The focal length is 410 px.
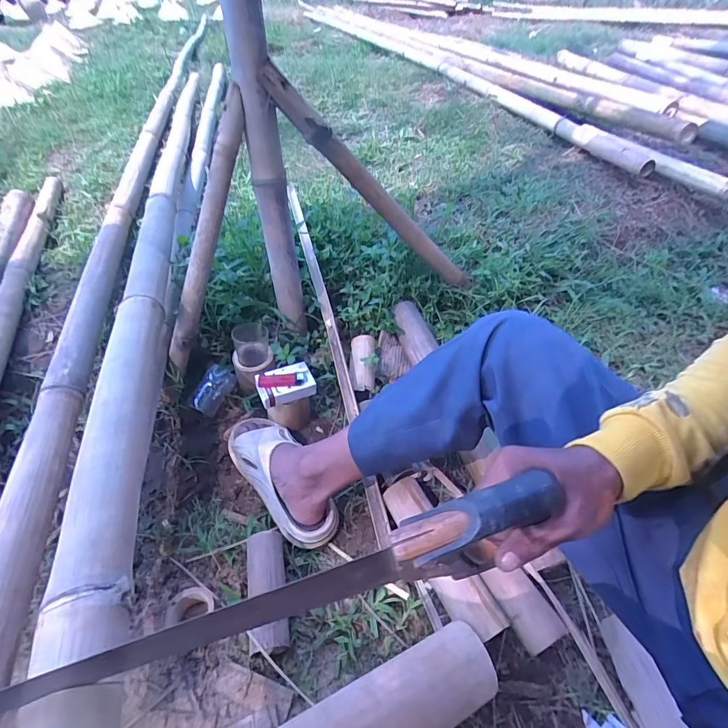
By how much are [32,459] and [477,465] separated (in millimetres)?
652

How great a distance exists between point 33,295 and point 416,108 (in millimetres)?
1566

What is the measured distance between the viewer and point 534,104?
1662 mm

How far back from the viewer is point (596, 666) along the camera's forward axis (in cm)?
53.0

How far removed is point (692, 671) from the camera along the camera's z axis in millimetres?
315

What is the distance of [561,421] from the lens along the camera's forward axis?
0.453 m

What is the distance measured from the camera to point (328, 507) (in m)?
0.651

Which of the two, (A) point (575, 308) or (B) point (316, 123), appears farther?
(A) point (575, 308)

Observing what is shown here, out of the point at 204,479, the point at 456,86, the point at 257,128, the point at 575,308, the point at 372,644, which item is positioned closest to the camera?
the point at 372,644

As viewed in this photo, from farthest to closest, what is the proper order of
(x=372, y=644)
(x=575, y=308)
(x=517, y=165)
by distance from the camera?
(x=517, y=165) > (x=575, y=308) > (x=372, y=644)

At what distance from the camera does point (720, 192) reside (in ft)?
3.796

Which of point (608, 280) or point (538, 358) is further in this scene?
point (608, 280)

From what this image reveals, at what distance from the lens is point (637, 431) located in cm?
32.6

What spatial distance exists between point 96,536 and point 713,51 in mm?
2694

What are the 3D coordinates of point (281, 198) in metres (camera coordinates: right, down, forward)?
(-0.146, -0.294, 0.721)

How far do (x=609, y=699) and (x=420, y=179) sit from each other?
4.414 ft

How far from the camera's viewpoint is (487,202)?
1.233 m

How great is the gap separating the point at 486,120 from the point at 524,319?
5.039 feet

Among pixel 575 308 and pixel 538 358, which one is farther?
pixel 575 308

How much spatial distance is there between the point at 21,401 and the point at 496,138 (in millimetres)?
1682

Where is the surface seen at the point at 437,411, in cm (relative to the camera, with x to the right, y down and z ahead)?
(9.5, 6.2, 52.8)

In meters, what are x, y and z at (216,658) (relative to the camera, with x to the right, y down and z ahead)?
(-0.192, 0.384, 0.531)

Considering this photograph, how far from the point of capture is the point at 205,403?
80.4 centimetres
